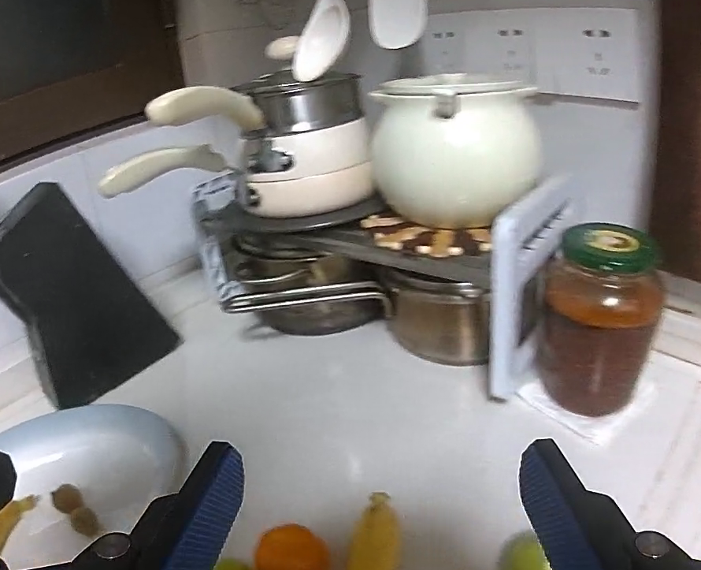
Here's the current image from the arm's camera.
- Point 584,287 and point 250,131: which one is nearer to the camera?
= point 584,287
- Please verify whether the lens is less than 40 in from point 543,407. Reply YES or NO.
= YES
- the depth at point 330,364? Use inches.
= 19
